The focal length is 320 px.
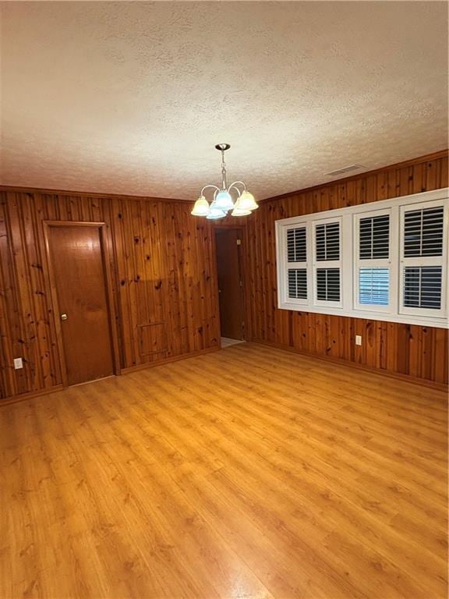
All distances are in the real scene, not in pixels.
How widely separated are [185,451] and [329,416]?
4.57 ft

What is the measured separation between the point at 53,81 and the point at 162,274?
3.30 metres

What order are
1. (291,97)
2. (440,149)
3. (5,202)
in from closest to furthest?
(291,97), (440,149), (5,202)

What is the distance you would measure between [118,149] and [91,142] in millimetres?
229

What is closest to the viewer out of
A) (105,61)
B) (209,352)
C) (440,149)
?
(105,61)

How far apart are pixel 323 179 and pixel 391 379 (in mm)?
2596

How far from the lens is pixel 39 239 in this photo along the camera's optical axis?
389 centimetres

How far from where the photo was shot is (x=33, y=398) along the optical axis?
387cm

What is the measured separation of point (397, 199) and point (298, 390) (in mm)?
2438

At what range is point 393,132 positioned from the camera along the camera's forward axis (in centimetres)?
262

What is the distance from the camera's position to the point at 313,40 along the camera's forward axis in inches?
58.4

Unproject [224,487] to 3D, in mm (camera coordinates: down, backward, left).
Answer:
(1280, -2191, 3)

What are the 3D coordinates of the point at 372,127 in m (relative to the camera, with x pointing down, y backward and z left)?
(-1.33, -2.48, -1.14)

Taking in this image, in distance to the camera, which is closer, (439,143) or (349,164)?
(439,143)

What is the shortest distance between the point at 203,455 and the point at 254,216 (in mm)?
4082

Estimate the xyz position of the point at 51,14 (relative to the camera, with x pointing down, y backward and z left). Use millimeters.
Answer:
(-1106, -1246, 673)

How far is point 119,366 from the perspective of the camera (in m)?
4.56

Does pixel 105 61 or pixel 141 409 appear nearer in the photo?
pixel 105 61

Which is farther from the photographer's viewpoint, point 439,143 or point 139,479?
point 439,143

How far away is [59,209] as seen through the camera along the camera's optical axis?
13.2 feet

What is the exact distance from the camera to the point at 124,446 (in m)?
2.74

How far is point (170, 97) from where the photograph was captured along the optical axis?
1877mm

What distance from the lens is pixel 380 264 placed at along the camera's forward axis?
386 centimetres
